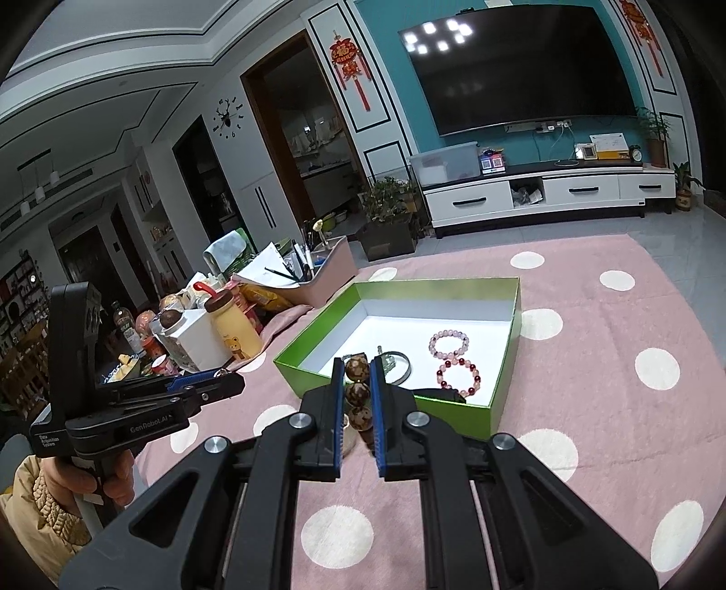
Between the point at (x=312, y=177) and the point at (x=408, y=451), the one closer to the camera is the point at (x=408, y=451).
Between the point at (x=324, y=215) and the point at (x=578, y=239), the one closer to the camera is the point at (x=578, y=239).
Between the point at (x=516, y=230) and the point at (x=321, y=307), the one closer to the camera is the point at (x=321, y=307).
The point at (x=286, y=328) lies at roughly 58.5 centimetres from the camera.
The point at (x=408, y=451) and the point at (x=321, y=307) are 56.2 centimetres apart.
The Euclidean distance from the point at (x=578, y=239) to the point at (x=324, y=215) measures 323.2 centimetres.
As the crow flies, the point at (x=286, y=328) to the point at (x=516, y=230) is 168.3 centimetres.
